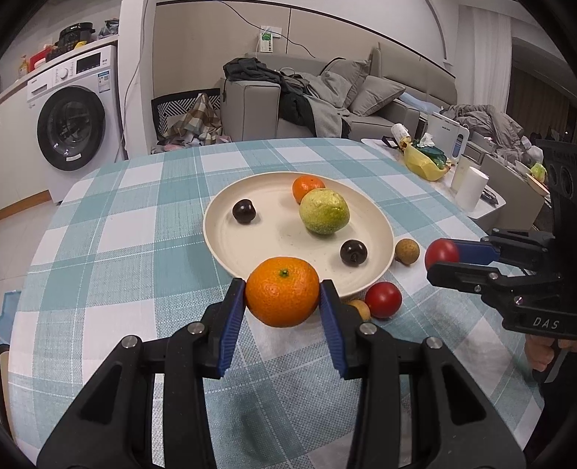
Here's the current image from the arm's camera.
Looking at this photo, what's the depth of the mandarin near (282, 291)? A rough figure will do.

116 mm

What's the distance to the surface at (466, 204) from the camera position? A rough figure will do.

592 mm

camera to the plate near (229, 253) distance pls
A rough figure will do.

236 mm

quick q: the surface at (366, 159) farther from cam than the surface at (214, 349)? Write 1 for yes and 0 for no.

1

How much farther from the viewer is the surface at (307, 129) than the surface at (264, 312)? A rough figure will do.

1053 mm

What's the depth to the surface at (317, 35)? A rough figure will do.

1351 mm

